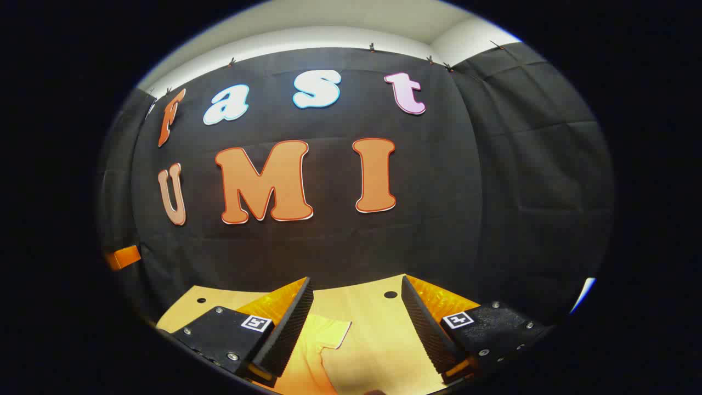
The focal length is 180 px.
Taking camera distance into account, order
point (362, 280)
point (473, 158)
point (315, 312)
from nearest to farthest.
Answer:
1. point (315, 312)
2. point (473, 158)
3. point (362, 280)

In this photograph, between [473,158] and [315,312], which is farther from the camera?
[473,158]

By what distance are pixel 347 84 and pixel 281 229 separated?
65.1 centimetres

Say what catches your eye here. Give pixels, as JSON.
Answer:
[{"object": "square marker", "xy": [458, 319]}]

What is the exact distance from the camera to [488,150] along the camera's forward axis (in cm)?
49.8

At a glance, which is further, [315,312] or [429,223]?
[429,223]

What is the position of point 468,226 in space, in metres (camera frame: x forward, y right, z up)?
(0.600, 0.473, -0.113)

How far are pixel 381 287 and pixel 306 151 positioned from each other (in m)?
0.640

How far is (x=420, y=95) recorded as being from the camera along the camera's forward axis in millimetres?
579

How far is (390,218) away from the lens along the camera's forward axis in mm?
659

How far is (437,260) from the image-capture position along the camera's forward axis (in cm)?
70.6

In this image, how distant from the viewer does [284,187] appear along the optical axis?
1.799 feet

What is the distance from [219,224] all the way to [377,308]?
0.664 m

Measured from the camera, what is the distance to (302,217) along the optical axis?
581 millimetres

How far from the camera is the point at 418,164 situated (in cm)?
64.0

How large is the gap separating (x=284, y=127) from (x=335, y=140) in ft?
0.591

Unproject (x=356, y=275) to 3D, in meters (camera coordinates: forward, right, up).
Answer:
(0.681, 0.017, -0.349)

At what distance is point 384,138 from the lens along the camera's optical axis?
0.589 meters
